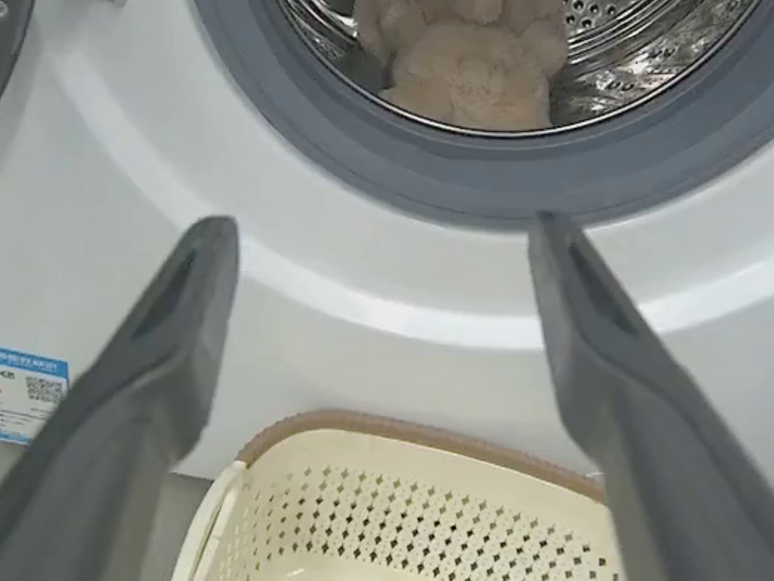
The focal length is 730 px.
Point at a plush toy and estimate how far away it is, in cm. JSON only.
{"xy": [464, 27], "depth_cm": 61.4}
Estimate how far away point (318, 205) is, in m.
0.432
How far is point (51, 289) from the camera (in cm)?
46.1
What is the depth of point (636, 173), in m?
0.404
